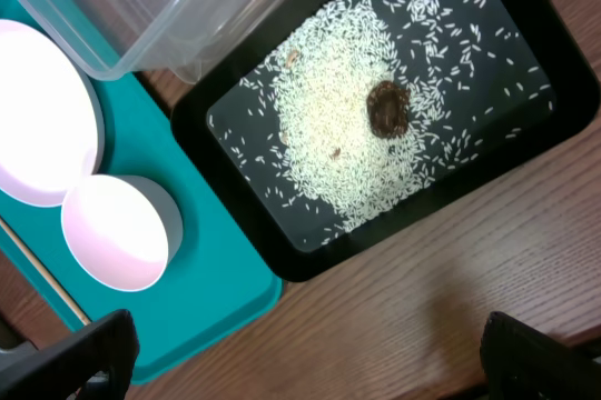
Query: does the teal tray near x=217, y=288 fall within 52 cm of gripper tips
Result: yes
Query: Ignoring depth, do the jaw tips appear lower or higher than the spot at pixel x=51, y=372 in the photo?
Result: higher
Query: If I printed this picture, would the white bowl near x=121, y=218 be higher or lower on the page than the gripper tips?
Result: higher
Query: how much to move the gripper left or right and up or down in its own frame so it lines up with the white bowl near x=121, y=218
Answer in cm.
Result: left by 20.0 cm, down by 10.8 cm
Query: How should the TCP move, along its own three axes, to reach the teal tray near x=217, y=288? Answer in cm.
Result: left by 9.9 cm, down by 18.0 cm, forward by 24.3 cm
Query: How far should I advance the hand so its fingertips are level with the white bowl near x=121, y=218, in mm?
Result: 267 mm
